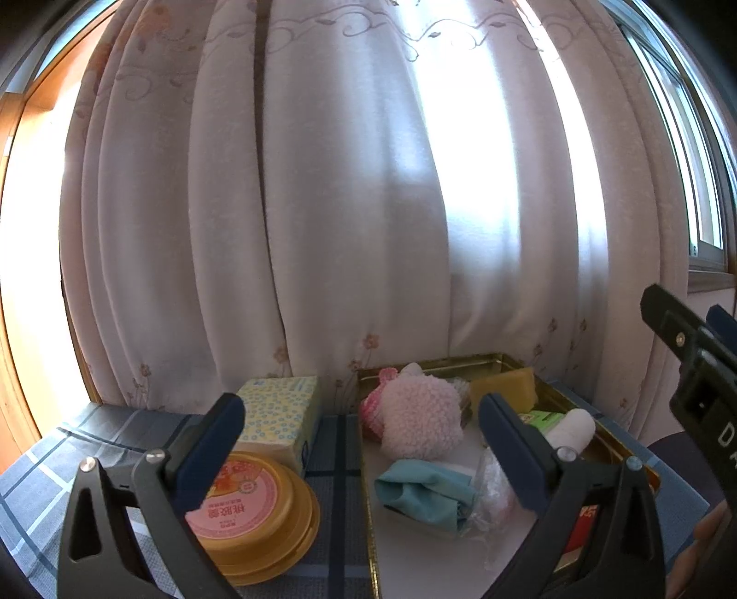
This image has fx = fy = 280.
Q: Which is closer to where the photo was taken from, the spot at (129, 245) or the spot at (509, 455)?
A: The spot at (509, 455)
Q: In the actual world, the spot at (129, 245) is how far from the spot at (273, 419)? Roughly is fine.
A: Roughly 0.26 m
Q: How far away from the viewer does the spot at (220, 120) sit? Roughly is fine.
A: Roughly 0.22 m
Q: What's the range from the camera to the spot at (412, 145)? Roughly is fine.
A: Roughly 0.25 m
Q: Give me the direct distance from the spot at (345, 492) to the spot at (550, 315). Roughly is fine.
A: Roughly 0.31 m
